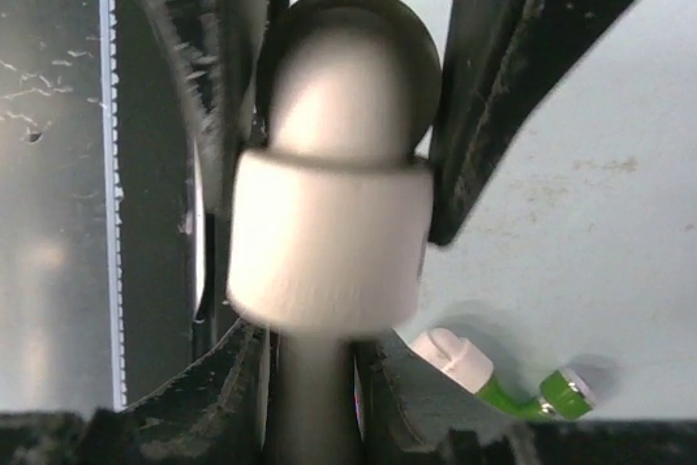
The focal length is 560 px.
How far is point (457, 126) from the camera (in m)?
0.085
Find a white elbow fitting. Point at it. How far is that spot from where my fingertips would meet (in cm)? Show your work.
Where the fingertips would meet: at (311, 313), depth ≈ 14.9 cm
White elbow fitting: at (331, 189), depth ≈ 8.9 cm
Ahead = object depth − fingertip depth = 8.9 − 14.9 = -6.0 cm
Right of the fingertips ≈ 0.3 cm
Down from the fingertips ≈ -2.7 cm
Total distance = √(ahead² + right² + down²) = √((-6.0)² + 0.3² + (-2.7)²) = 6.6 cm
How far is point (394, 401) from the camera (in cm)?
8.3
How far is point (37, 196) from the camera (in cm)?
45.2
